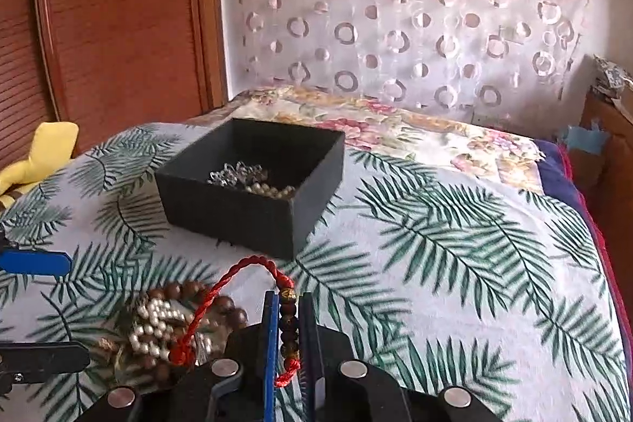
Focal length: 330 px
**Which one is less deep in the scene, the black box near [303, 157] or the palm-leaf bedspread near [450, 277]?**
The palm-leaf bedspread.

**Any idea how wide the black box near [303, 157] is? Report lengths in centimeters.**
15.1 centimeters.

